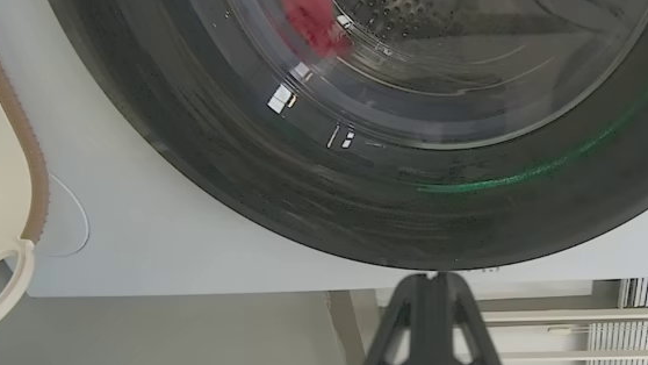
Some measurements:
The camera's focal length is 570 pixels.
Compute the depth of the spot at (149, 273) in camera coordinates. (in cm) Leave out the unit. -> 57
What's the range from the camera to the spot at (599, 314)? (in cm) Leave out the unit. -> 150
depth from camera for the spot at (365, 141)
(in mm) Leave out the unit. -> 432
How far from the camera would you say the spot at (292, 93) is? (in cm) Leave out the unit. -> 43
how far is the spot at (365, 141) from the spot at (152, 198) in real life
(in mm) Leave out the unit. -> 199
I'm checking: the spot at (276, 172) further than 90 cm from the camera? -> no
